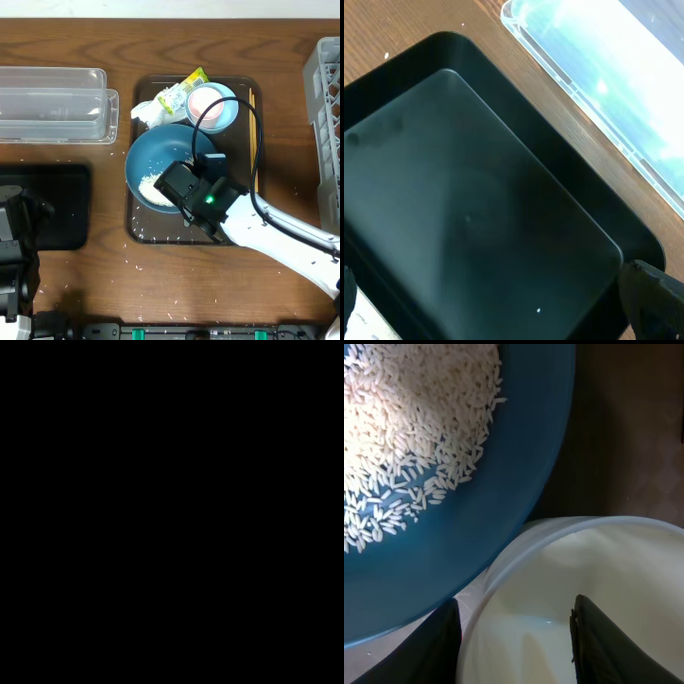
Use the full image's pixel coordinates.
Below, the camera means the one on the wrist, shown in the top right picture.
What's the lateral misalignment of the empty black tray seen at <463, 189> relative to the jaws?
Left 18 mm.

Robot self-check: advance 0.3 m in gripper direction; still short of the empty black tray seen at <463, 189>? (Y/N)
N.

